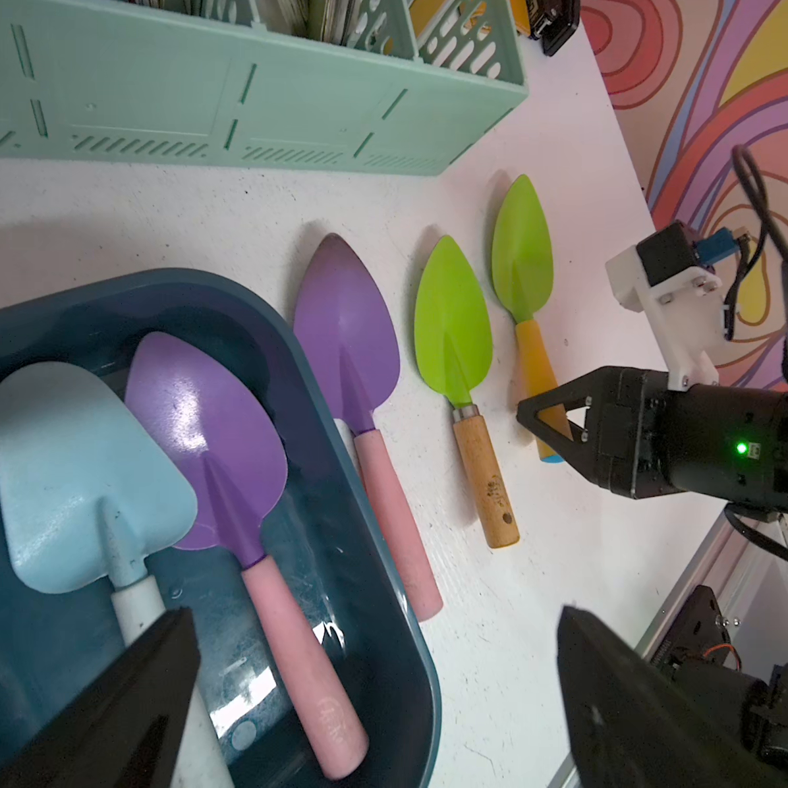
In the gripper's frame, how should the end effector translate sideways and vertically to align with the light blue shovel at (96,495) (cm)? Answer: It's 12.3 cm to the left and 4.1 cm down in the gripper's frame.
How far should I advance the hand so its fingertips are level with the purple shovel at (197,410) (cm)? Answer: 13.0 cm.
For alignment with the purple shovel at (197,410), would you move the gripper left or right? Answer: My answer: left.
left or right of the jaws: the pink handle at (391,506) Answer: Right, judging by the image.
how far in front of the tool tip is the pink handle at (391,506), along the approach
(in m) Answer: I'd say 0.139 m.
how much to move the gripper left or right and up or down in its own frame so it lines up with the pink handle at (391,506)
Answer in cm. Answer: To line the gripper up with the pink handle at (391,506) in its own frame, it should move 1.1 cm to the right and 8.7 cm down.
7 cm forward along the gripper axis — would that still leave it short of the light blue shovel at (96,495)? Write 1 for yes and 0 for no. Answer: 1
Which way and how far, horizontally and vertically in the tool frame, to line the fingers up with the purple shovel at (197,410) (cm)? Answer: The alignment correction needed for the purple shovel at (197,410) in the gripper's own frame is 8.8 cm to the left and 2.2 cm down.
